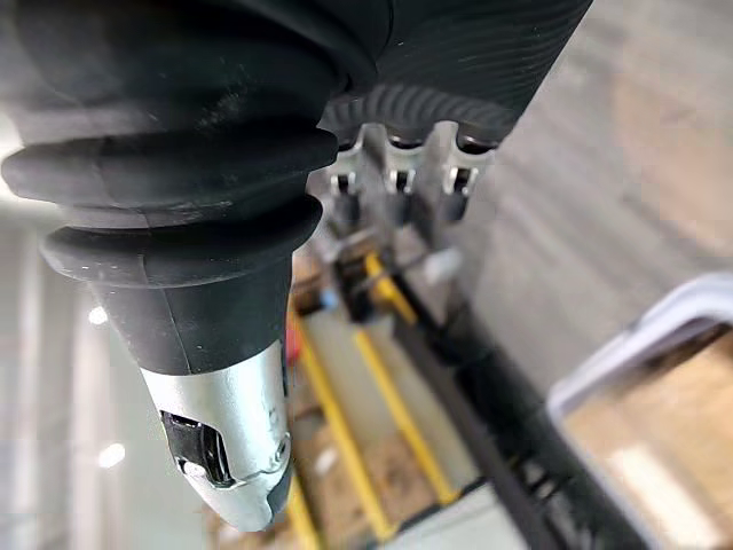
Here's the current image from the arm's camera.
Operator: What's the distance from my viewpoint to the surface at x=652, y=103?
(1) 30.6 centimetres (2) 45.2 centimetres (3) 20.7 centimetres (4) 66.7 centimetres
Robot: 4
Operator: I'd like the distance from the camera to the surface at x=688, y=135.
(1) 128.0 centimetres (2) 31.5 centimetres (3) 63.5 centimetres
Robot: 3
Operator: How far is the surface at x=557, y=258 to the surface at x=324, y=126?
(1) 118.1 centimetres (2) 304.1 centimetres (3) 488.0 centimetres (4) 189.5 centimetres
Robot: 1
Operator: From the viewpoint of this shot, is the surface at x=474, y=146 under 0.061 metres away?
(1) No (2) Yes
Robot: 1
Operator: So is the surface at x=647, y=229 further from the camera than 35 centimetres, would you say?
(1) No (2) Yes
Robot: 2
